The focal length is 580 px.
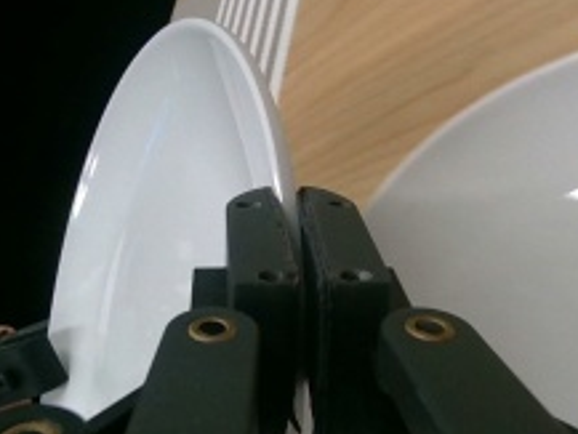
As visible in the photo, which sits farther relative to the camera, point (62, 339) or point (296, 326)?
point (62, 339)

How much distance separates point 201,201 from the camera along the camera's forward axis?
19.5cm

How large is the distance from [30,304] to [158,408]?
1.23 metres

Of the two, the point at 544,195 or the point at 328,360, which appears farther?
the point at 544,195

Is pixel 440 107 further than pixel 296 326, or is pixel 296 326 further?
pixel 440 107

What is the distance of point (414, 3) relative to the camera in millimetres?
273

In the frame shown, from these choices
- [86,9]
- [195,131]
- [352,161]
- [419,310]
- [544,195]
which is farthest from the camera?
[86,9]

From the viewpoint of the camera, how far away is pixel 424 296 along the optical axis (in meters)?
0.20

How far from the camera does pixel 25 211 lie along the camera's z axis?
3.815ft

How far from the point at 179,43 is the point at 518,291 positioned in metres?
0.13

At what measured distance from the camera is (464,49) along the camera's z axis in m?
0.23

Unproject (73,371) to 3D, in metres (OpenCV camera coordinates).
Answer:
(-0.092, 0.066, 0.240)

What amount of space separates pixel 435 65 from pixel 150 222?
0.14 m

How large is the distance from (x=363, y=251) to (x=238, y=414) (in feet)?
0.12

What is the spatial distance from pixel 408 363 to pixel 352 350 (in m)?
0.01

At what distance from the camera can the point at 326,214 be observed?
3.77 inches

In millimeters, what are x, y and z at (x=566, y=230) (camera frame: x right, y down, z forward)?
(76, 4, 168)

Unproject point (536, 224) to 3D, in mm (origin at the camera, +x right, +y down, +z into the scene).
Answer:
(71, 2, 174)

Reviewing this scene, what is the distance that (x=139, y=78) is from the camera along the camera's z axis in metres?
0.21

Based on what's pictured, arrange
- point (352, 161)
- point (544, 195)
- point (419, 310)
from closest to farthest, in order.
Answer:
point (419, 310), point (544, 195), point (352, 161)

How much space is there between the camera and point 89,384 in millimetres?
232

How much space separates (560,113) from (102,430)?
15.7 centimetres

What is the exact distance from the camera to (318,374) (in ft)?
0.26
